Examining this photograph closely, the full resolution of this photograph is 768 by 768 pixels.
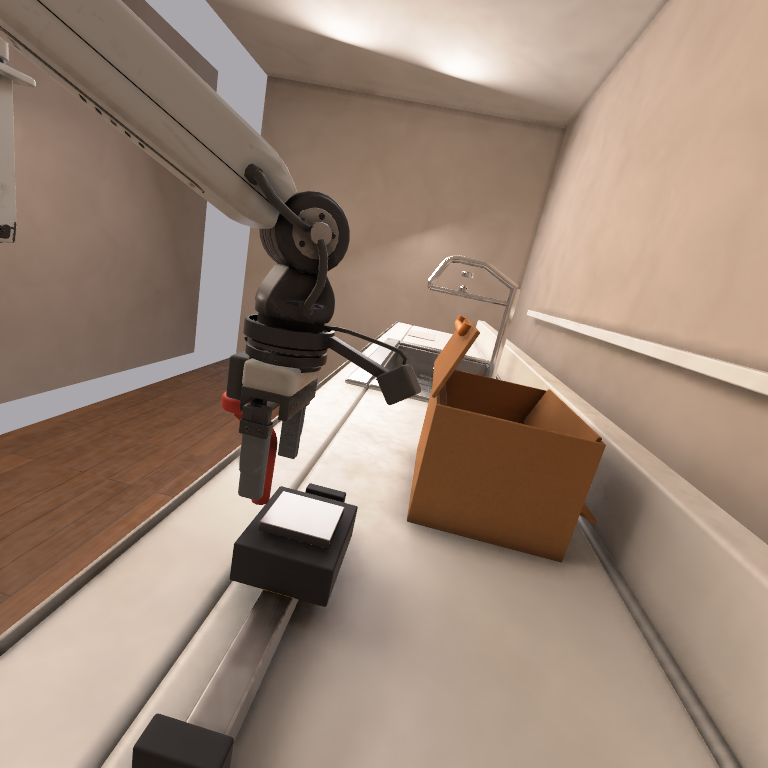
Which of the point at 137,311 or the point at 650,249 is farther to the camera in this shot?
the point at 137,311

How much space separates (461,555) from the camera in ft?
1.733

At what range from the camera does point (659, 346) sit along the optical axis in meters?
1.164

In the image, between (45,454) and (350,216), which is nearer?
(45,454)

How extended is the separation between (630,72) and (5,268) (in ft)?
11.879

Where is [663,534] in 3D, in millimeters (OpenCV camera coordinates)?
(337, 182, 488)

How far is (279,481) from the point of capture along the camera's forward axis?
23.97 inches

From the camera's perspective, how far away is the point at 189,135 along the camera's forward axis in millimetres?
225

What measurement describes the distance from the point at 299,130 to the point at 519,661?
422.4 cm

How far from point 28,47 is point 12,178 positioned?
16.22 inches

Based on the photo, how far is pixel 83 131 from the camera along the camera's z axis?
2.607m

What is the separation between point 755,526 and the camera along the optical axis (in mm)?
797

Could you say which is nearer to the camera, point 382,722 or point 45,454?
point 382,722

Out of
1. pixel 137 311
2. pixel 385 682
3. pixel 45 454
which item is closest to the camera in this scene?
pixel 385 682

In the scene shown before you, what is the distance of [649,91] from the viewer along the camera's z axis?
5.978 ft

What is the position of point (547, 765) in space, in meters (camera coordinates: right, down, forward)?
(0.124, 0.289, 0.306)

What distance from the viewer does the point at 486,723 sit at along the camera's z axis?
1.073 feet

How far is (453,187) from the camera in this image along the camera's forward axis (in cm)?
357.8

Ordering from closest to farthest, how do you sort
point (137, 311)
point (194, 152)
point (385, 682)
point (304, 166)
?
point (194, 152), point (385, 682), point (137, 311), point (304, 166)

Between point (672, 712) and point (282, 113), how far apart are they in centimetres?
440.4

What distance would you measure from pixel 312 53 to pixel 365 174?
0.930 meters

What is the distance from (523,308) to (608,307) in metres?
1.694

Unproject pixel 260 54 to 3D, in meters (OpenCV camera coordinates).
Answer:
(-0.979, -2.611, 3.208)
